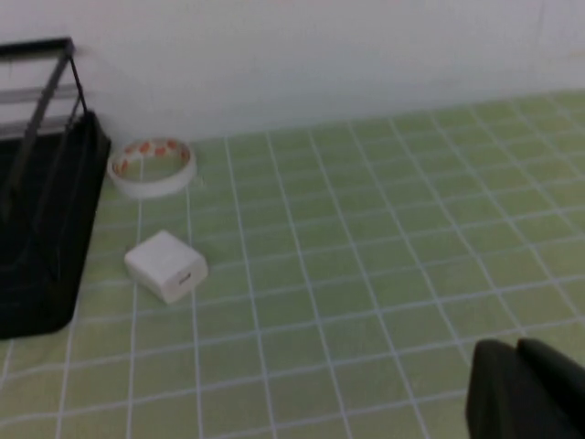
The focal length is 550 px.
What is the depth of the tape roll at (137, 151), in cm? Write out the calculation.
Physical size ≈ 8.9 cm
Edges: (108, 175), (194, 162)
Size in the image = √((194 - 108)² + (175 - 162)²) = 87 px
Distance = focal length · physical size / size in the image = 550 · 8.9 / 87 = 56.3 cm
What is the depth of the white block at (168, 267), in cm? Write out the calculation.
Physical size ≈ 6.0 cm
Edges: (138, 245), (194, 286)
Size in the image = √((194 - 138)² + (286 - 245)²) = 69 px
Distance = focal length · physical size / size in the image = 550 · 6.0 / 69 = 47.8 cm
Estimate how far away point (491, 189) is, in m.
0.555
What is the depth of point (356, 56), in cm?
64.2
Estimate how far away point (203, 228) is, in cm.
53.2
